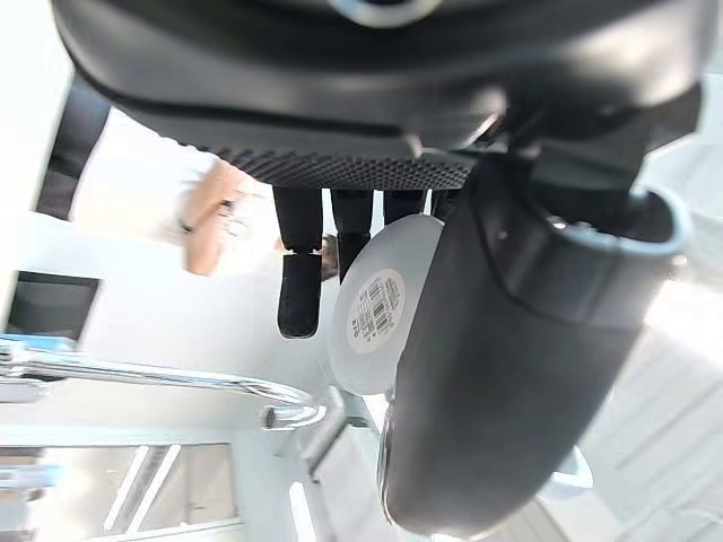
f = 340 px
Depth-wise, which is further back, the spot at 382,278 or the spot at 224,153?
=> spot at 382,278
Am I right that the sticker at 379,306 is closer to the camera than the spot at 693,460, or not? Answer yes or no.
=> Yes.
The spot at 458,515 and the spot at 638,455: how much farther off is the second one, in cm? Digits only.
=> 159.4
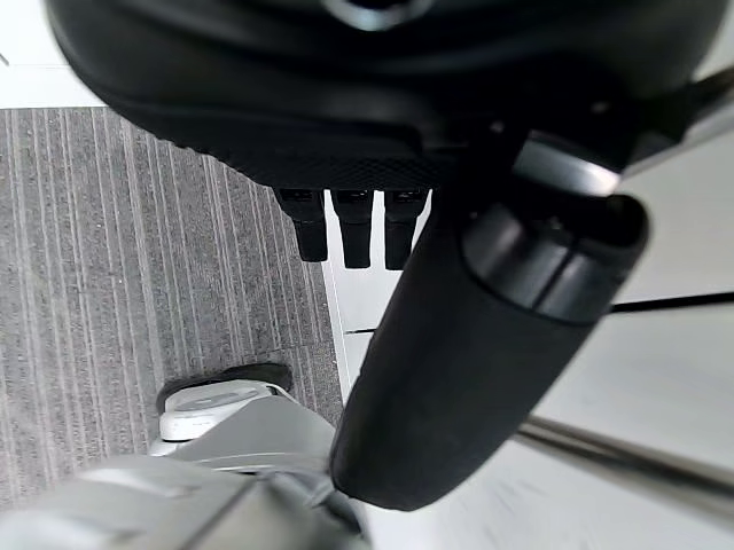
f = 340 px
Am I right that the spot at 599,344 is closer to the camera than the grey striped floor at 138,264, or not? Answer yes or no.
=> Yes.
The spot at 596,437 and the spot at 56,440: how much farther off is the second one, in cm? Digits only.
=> 37.9
